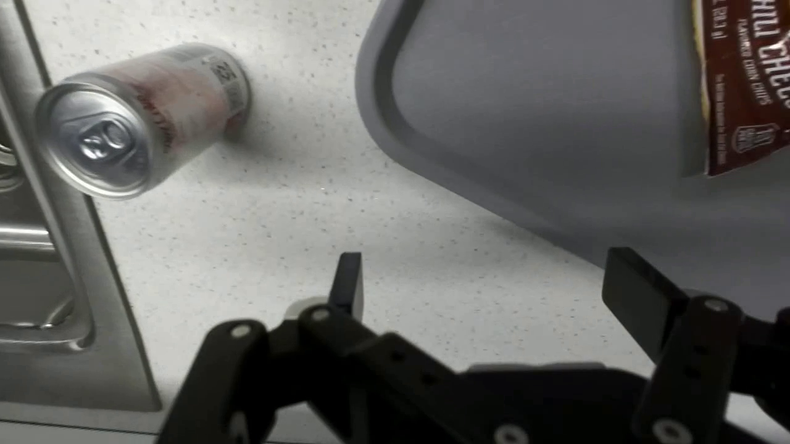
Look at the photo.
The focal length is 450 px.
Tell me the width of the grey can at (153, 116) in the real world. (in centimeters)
roughly 5.8cm
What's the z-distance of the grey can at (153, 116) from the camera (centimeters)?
roughly 19.3cm
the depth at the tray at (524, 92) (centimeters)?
roughly 26.9cm
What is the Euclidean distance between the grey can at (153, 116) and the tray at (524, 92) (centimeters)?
roughly 19.7cm
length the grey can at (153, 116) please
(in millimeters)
roughly 111mm
